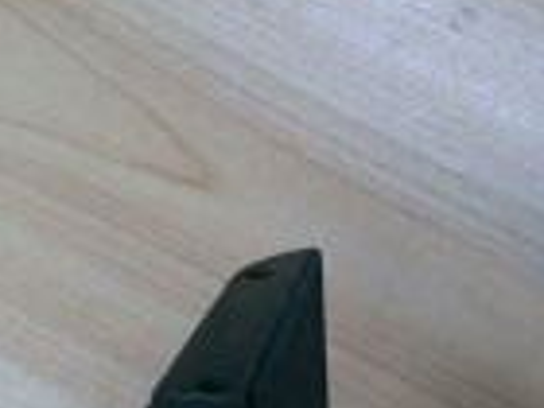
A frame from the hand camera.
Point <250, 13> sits 158 mm from the camera.
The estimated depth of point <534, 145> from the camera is 141 mm.
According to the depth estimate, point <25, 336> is 149 mm from the camera.
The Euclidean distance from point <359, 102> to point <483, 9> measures 28 mm.
